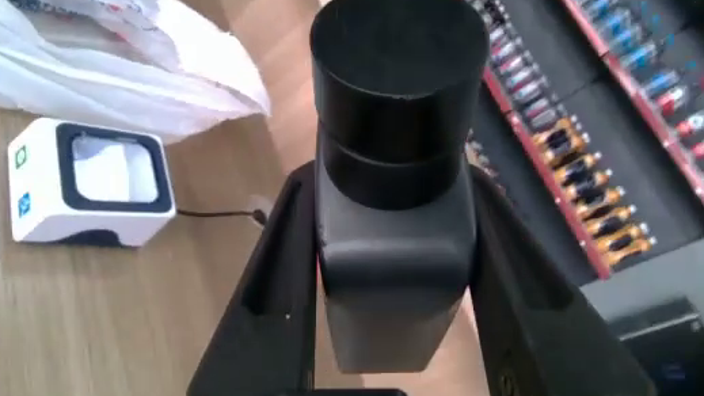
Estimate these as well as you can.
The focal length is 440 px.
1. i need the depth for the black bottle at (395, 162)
8.9 cm.
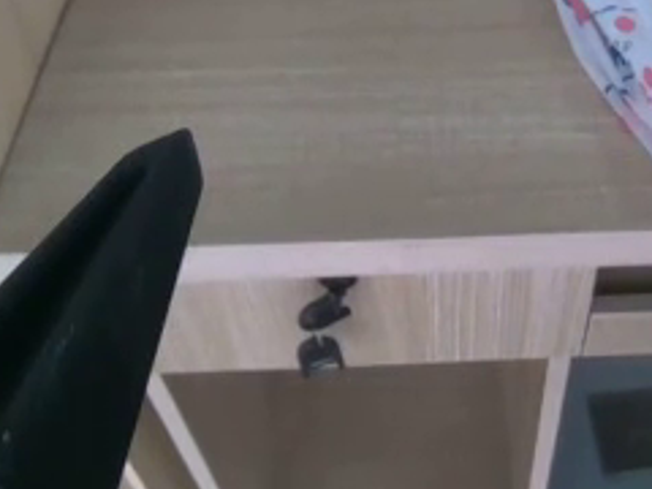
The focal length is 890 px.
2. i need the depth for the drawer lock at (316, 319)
47.6 cm.
